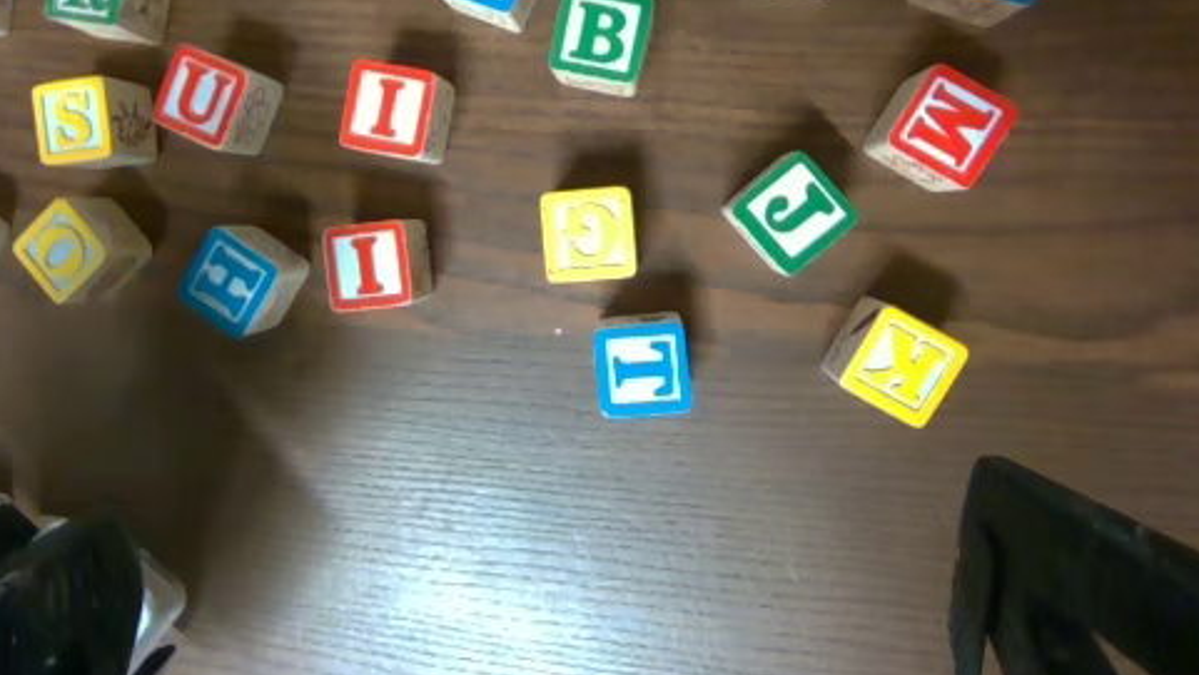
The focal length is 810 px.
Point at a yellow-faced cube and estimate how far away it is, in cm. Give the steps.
Pixel: (589, 220)
Edges: (584, 189), (593, 281)
Span in the image = √((593 - 584)² + (281 - 189)²) = 92 px
Actual span ≈ 3.1 cm
Depth = focal length · actual span / span in the image = 810 · 3.1 / 92 = 27.3 cm
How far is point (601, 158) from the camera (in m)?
0.297
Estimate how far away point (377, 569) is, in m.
0.318
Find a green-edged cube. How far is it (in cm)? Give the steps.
Pixel: (793, 212)
Edges: (754, 245), (829, 180)
Span in the image = √((829 - 754)² + (245 - 180)²) = 99 px
Actual span ≈ 3.1 cm
Depth = focal length · actual span / span in the image = 810 · 3.1 / 99 = 25.4 cm
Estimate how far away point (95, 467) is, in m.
0.335
